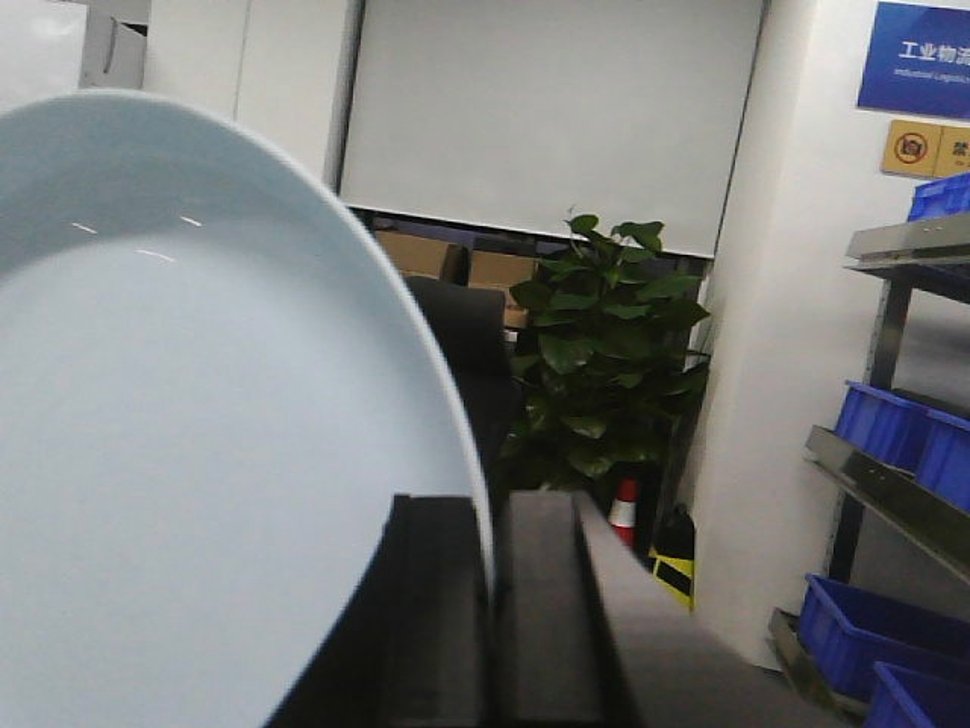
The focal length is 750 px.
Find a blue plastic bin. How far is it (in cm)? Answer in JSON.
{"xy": [887, 425], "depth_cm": 168.6}
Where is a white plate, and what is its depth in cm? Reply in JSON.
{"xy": [228, 387], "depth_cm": 14.8}
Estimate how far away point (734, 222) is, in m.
2.565
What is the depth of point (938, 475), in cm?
144.6
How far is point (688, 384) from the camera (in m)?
2.602
